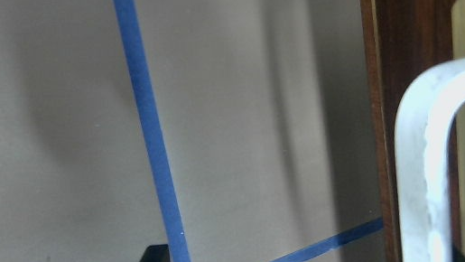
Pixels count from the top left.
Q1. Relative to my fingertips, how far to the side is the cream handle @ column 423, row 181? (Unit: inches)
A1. Approximately 1.4 inches to the right.

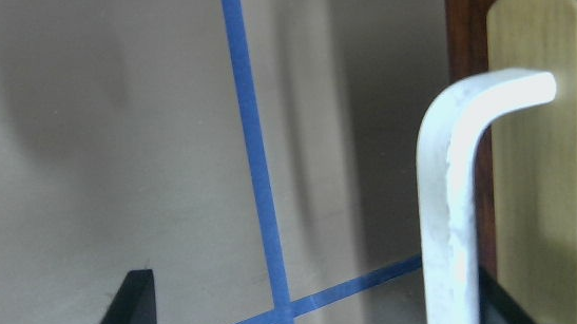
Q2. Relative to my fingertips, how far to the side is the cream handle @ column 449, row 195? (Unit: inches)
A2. Approximately 1.4 inches to the right.

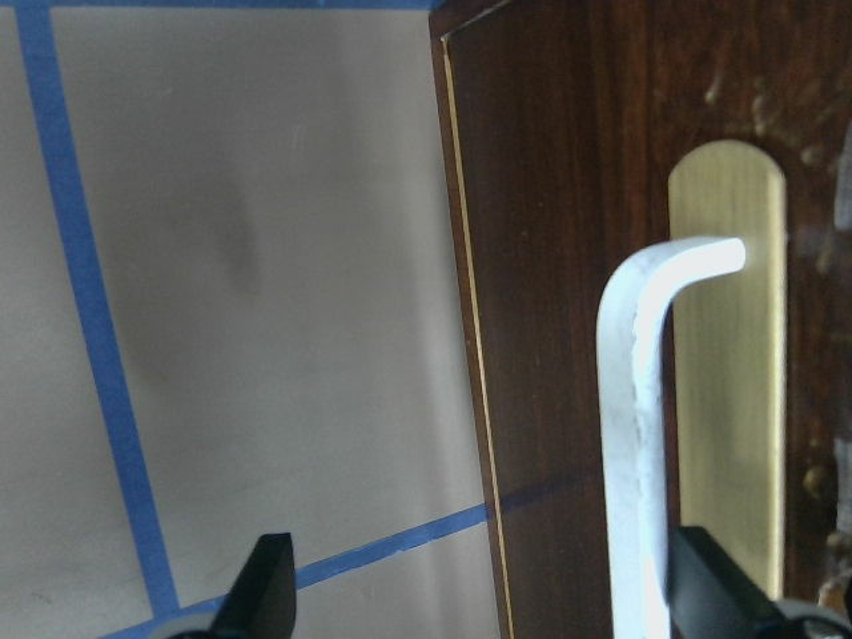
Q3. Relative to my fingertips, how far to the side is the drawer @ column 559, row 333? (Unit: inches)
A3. Approximately 1.3 inches to the right.

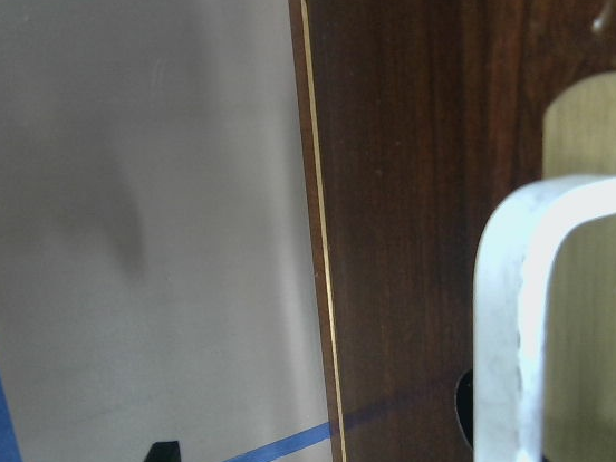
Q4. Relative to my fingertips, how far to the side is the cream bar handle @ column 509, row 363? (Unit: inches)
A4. Approximately 1.3 inches to the right.

